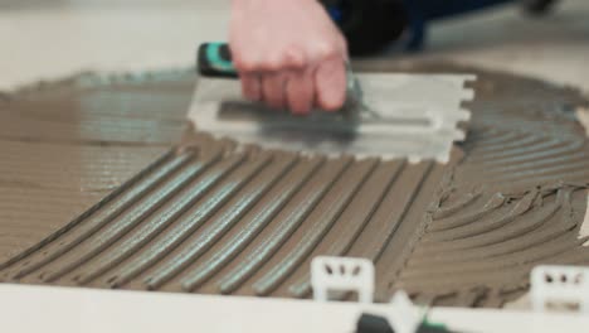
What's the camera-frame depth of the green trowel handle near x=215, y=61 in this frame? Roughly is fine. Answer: 127 centimeters, roughly.
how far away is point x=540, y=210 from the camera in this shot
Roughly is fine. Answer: 109 centimeters.
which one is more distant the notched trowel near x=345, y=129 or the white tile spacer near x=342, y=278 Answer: I'd go with the notched trowel.
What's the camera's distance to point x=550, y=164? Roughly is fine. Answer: 120 centimeters from the camera.
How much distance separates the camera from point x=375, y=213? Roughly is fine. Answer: It's roughly 110 centimeters from the lens.
